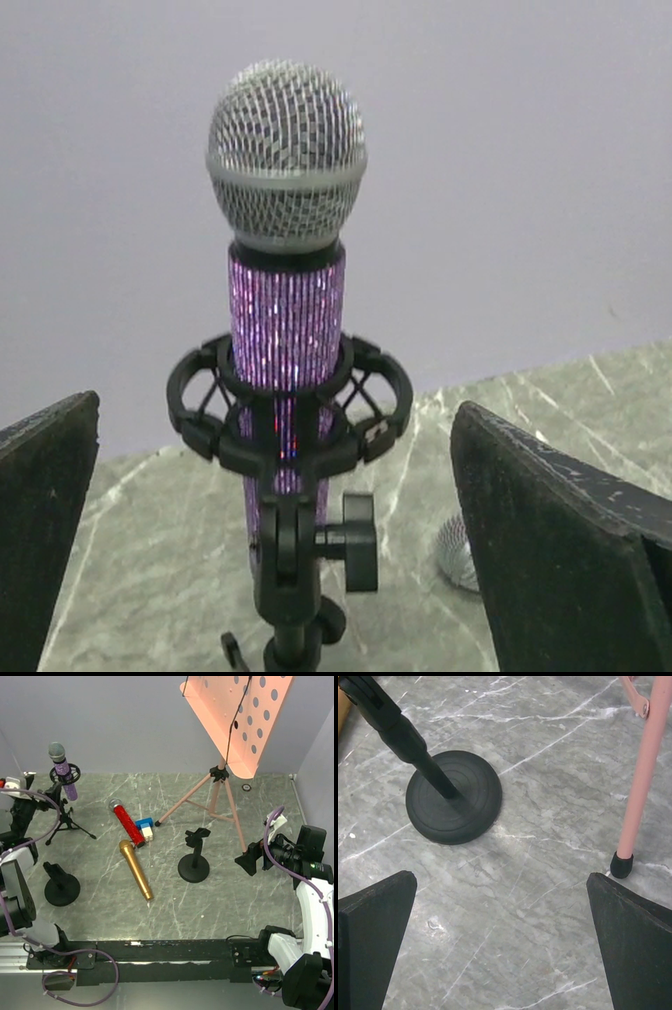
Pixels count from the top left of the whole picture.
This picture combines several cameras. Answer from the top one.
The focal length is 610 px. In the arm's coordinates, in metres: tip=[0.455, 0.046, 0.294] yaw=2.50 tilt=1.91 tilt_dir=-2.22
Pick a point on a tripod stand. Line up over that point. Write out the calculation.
Tripod stand: at (283, 561)
Where the gripper would land: (280, 531)
Gap right in the picture ~ 0.001 m
Gap up in the picture ~ -0.005 m
Picture right, in the arm's axes = (cos(yaw), sin(yaw)) = (cos(2.50), sin(2.50)) = (-0.801, 0.598)
Picture up, in the arm's axes = (-sin(yaw), cos(yaw)) = (-0.598, -0.801)
Move = gap right * picture right + gap up * picture up = 0.001 * (-0.801, 0.598) + (-0.005) * (-0.598, -0.801) = (0.002, 0.005) m
New position = tip + move = (0.455, 0.046) + (0.002, 0.005) = (0.457, 0.051) m
Distance to move = sqrt(0.002**2 + 0.005**2) = 0.005 m
Lined up before moving (within 0.02 m)? 0.005 < 0.02, so yes
